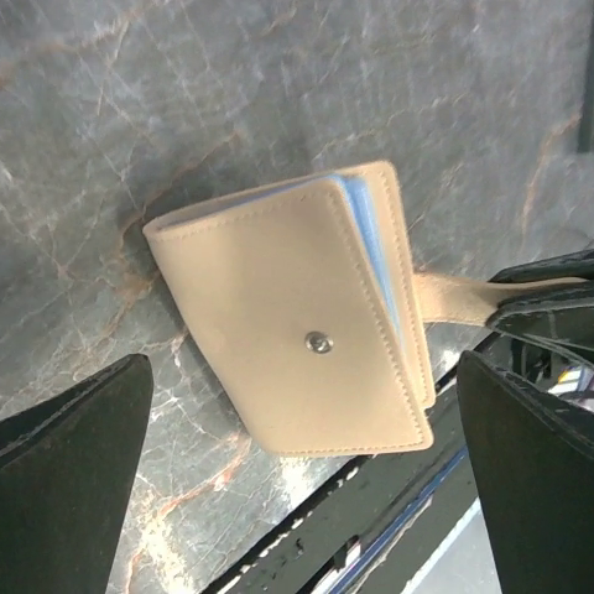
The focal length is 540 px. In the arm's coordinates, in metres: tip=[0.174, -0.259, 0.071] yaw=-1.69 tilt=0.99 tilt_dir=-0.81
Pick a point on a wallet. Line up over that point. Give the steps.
Wallet: at (306, 300)
Where the gripper would land: (217, 338)
Offset right in the picture ≈ 0.012 m
Offset up in the picture ≈ 0.015 m
Picture right, in the arm's axes = (cos(yaw), sin(yaw)) = (cos(-1.69), sin(-1.69)) = (-0.119, -0.993)
Picture up, in the arm's axes = (-sin(yaw), cos(yaw)) = (0.993, -0.119)
Move = offset right * picture right + offset up * picture up = 0.012 * (-0.119, -0.993) + 0.015 * (0.993, -0.119) = (0.013, -0.014) m
Goal = tip + move = (0.174, -0.259) + (0.013, -0.014) = (0.187, -0.273) m
Distance to move = sqrt(0.013^2 + (-0.014)^2) = 0.019 m
Already lined up (within 0.02 m)? 0.019 < 0.02, so yes
